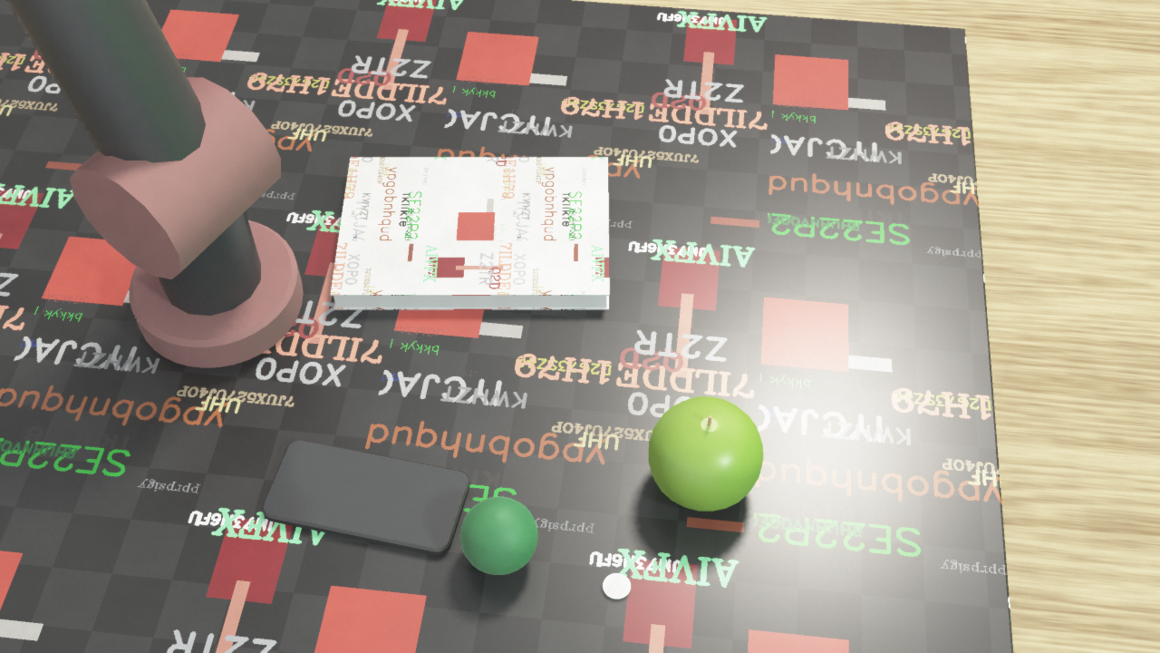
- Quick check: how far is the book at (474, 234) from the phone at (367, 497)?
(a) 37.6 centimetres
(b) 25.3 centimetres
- b
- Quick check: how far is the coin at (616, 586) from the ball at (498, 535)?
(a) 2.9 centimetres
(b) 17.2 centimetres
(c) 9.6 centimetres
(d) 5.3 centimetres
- c
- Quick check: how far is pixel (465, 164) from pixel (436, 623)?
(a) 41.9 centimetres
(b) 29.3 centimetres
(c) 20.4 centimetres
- a
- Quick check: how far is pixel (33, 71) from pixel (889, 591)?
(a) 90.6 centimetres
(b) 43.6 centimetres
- a
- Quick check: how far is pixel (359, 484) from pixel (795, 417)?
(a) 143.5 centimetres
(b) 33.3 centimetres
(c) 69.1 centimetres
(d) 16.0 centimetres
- b
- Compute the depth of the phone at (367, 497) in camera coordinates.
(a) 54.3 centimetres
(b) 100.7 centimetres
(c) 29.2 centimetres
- b
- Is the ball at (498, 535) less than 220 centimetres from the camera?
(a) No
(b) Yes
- b
